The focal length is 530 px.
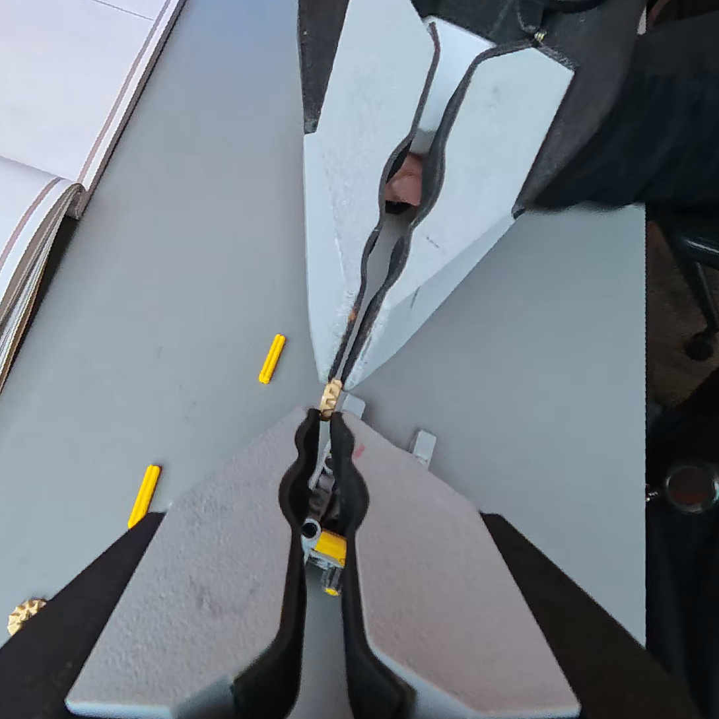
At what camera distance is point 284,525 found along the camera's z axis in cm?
8.9

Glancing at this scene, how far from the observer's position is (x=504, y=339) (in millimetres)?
270

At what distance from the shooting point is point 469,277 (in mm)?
286

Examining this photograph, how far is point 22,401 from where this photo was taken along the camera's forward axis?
0.184 meters

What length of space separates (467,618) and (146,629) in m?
0.045

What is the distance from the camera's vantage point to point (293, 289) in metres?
0.248

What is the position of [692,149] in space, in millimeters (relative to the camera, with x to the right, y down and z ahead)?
(181, -108, 333)

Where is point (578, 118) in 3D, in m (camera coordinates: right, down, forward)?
(0.058, -0.061, 0.163)

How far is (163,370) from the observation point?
0.207m

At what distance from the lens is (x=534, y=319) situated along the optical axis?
0.283 metres

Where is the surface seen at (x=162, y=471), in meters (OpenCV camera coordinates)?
(-0.071, 0.042, 0.184)

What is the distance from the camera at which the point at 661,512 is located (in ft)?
1.028

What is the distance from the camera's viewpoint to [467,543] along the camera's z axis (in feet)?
0.283
